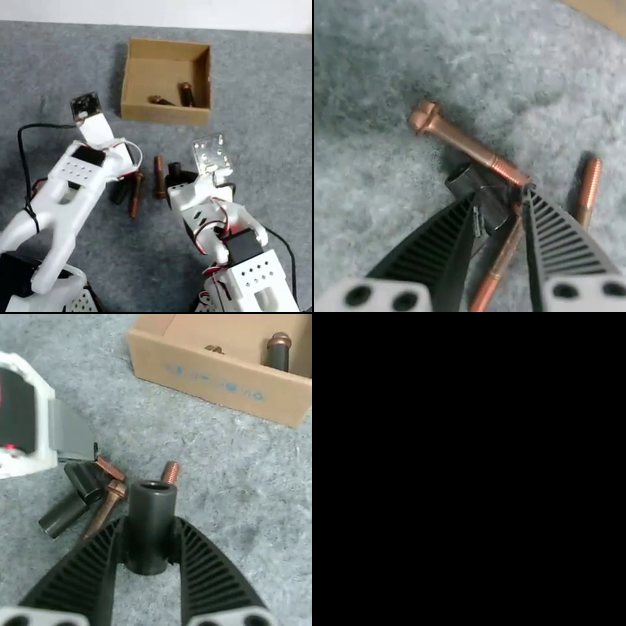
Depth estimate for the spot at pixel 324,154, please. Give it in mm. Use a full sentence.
The spot at pixel 324,154 appears at a camera distance of 144 millimetres.
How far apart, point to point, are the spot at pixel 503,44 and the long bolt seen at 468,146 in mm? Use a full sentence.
The distance from the spot at pixel 503,44 to the long bolt seen at 468,146 is 56 millimetres.
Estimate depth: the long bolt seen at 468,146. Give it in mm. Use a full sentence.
Relative to the camera, the long bolt seen at 468,146 sits at a depth of 144 millimetres.
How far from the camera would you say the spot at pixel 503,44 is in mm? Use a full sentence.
In camera coordinates, the spot at pixel 503,44 has a depth of 151 millimetres.
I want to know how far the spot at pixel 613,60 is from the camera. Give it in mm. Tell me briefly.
The spot at pixel 613,60 sits 161 millimetres from the camera.
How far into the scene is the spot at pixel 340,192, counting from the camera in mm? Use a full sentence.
The distance from the camera to the spot at pixel 340,192 is 146 millimetres.
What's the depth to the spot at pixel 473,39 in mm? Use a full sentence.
The spot at pixel 473,39 is at a depth of 149 millimetres.
